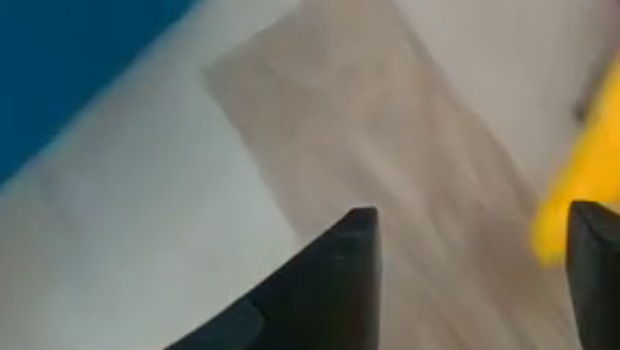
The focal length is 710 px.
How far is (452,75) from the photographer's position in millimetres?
154

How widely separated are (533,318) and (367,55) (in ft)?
0.222

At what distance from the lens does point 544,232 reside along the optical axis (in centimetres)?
13.6

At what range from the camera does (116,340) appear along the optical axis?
164 millimetres

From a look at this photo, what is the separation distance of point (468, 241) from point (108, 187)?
83mm

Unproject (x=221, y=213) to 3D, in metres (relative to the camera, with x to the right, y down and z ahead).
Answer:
(-0.019, 0.008, 0.163)

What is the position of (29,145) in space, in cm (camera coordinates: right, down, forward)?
(-6.3, -0.7, 17.1)

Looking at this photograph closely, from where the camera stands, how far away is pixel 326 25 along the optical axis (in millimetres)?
164

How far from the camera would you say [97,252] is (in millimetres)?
169

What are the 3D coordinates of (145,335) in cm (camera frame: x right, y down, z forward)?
(-3.5, 3.4, 16.2)

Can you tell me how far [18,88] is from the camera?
0.150 meters

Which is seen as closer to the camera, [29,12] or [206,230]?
[29,12]

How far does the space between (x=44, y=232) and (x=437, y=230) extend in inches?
3.56

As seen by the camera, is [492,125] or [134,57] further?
[134,57]

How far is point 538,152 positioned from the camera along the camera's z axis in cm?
14.7

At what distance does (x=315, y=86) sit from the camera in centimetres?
16.3

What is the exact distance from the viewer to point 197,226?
0.537ft

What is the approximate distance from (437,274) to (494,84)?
43mm

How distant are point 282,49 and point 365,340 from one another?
0.302 feet

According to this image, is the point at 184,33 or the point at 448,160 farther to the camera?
the point at 184,33

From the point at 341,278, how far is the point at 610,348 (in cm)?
3.6
